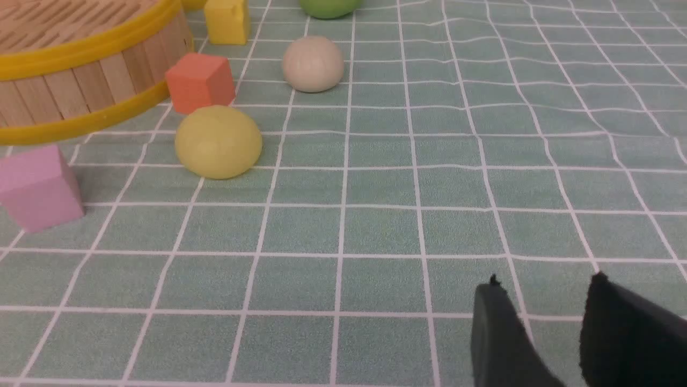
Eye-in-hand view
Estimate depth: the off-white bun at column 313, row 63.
About 39.6 centimetres.
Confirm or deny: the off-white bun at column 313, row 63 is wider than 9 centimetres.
no
